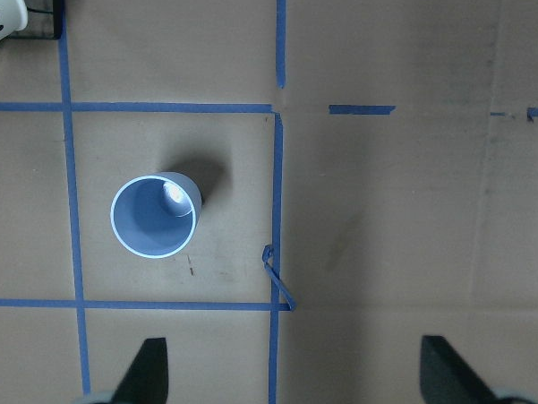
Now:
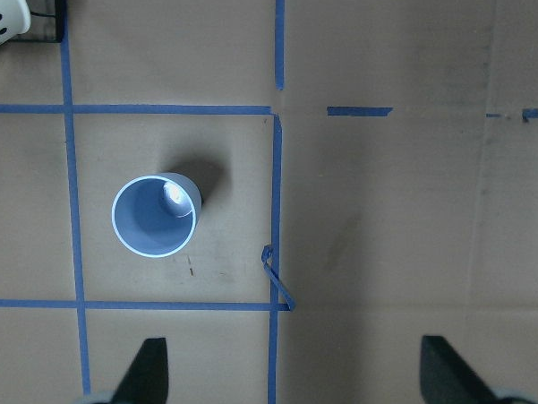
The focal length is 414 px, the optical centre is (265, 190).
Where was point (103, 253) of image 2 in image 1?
[102, 252]
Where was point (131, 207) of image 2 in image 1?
[130, 207]
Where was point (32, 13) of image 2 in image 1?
[29, 10]
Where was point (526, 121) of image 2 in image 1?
[531, 120]
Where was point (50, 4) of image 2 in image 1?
[48, 0]
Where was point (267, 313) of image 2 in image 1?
[267, 312]
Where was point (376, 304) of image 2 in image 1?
[377, 304]
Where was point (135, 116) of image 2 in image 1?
[134, 114]
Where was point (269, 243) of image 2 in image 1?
[269, 242]
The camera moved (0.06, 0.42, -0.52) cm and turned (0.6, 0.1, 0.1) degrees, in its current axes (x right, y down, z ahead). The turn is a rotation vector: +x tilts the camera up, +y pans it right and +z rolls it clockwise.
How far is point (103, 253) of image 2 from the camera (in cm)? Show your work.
Match in image 1: (102, 252)
Lens distortion: small
Corrected for the turn = (102, 252) rotated by (-0.6, -0.1, -0.1) degrees = (101, 257)
Disparity in y = 257 - 253 = 4 px, too small to triangulate
Estimated depth ≈ 50.0 cm
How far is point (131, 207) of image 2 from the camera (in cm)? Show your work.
Match in image 1: (130, 207)
Lens distortion: small
Corrected for the turn = (130, 207) rotated by (-0.6, -0.1, -0.1) degrees = (129, 212)
Disparity in y = 212 - 207 = 5 px, too small to triangulate
Estimated depth ≈ 42.3 cm
